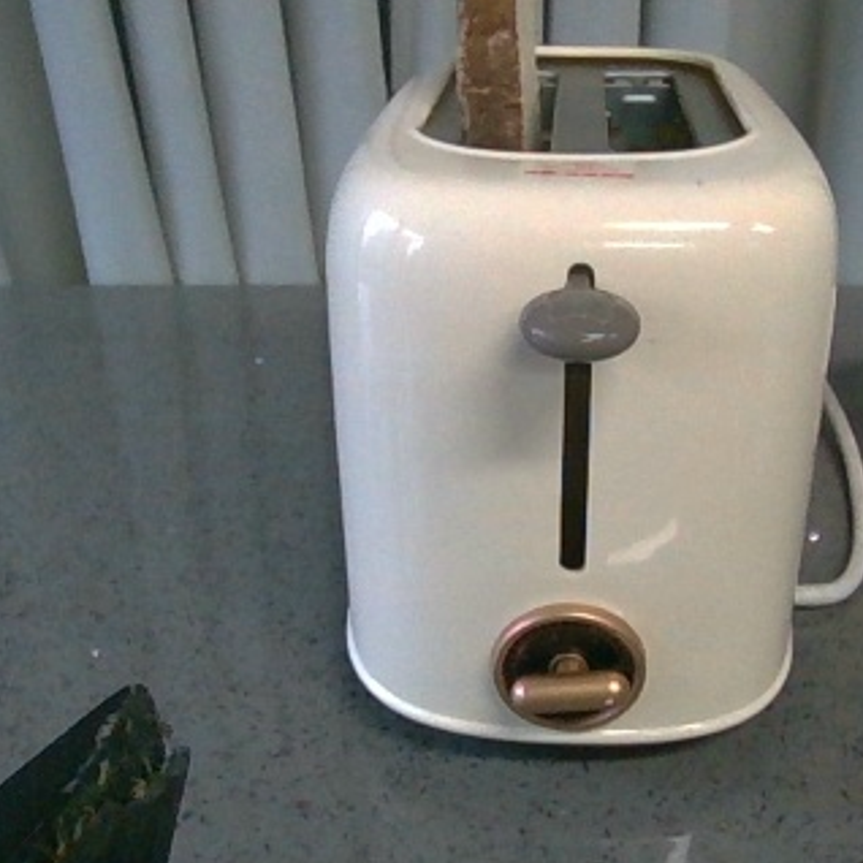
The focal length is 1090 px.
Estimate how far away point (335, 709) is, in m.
0.33
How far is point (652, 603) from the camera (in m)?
0.27
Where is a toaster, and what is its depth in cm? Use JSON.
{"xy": [582, 324], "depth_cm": 21.6}
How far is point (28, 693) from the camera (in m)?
0.33
